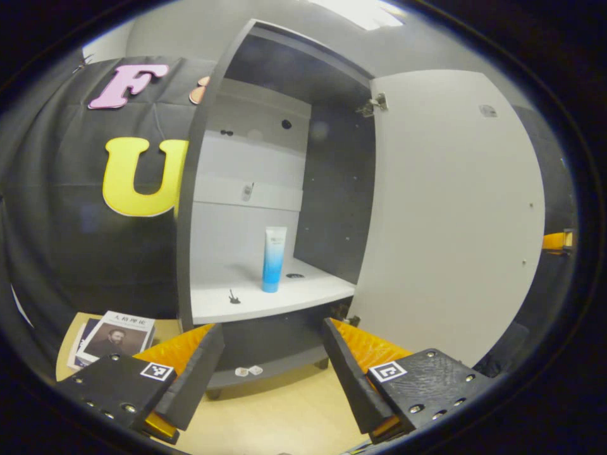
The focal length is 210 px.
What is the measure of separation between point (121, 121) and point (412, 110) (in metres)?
0.859

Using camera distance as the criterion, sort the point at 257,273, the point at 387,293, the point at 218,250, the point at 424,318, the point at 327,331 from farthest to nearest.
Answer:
the point at 218,250 > the point at 257,273 > the point at 387,293 > the point at 424,318 > the point at 327,331

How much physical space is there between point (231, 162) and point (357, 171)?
30.9cm

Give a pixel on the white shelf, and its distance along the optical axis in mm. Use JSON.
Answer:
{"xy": [312, 294], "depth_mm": 346}

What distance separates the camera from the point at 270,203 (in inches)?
21.46

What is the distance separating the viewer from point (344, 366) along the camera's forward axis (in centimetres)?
8.5

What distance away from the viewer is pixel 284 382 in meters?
0.372

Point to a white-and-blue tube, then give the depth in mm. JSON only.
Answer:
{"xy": [273, 259], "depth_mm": 332}

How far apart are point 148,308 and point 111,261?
0.755 ft

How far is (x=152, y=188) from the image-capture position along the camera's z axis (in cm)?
49.2

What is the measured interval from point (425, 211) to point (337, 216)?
22.7 centimetres

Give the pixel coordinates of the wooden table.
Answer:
(274,411)

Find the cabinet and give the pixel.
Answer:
[198,189]

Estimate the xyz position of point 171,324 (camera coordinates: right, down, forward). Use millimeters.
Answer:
(-443, 386, 509)

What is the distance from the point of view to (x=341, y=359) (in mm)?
92

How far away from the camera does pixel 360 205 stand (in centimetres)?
43.1

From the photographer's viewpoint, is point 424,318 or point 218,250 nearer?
point 424,318

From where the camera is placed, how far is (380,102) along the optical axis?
35.4 cm

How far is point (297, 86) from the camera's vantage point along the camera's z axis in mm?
461

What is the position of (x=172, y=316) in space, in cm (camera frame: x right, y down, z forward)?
(-45.7, 36.9, 54.9)

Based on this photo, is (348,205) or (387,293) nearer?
(387,293)
